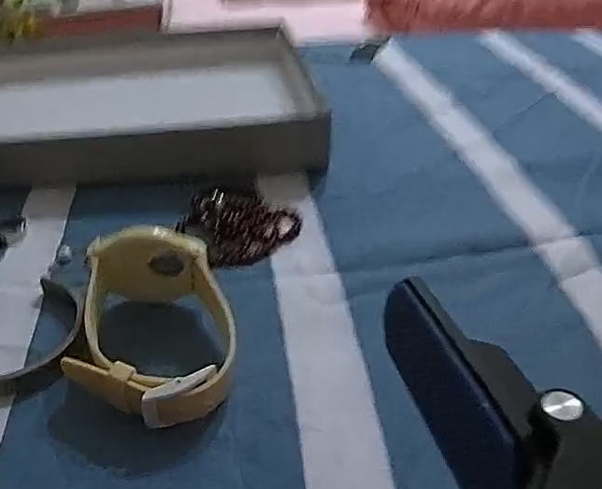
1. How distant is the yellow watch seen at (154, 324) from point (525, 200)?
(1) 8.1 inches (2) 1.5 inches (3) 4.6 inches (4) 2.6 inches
(1) 8.1 inches
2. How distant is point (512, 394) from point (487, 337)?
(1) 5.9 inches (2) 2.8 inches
(1) 5.9 inches
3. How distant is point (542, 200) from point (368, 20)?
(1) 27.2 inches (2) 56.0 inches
(2) 56.0 inches
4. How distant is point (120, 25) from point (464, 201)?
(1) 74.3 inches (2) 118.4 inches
(1) 74.3 inches
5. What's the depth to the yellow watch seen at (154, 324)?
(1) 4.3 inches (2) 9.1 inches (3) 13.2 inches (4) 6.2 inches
(2) 9.1 inches
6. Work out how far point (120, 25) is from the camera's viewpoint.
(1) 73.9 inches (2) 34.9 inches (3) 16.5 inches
(1) 73.9 inches
